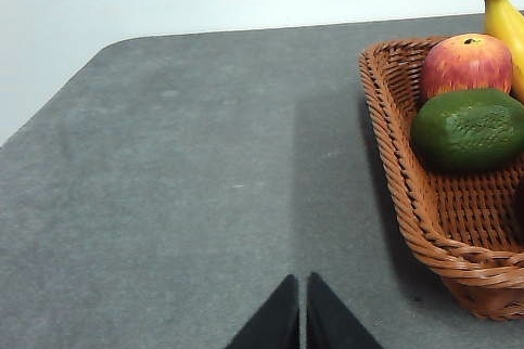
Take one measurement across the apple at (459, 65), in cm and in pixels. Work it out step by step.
Actual size ≈ 6.5 cm
Edges: (422, 68), (511, 61)
Size in the image = √((511 − 422)² + (68 − 61)²) = 89 px
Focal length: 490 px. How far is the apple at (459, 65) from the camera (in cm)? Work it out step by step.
Depth = focal length × actual size ÷ size in the image = 490 × 6.5 ÷ 89 = 35.8 cm
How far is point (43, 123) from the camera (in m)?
0.487
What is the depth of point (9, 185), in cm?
39.3
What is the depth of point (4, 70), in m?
0.722
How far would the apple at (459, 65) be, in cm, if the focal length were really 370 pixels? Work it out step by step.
Depth = focal length × actual size ÷ size in the image = 370 × 6.5 ÷ 89 = 27.0 cm
